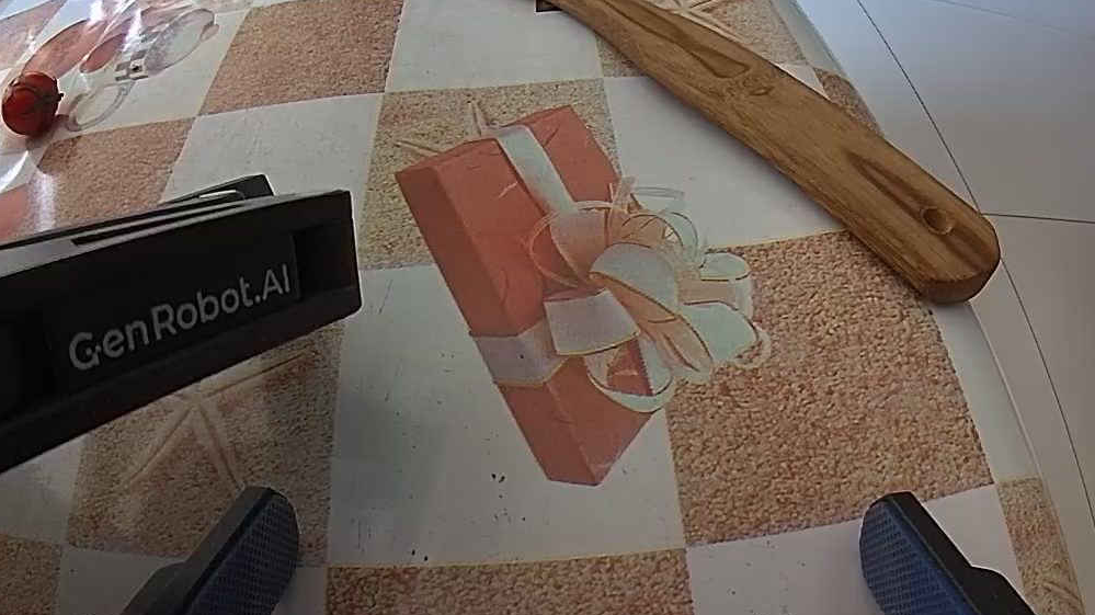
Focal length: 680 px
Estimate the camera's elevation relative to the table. 11.5 cm
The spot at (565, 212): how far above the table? 0.0 cm
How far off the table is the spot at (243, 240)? 5.1 cm
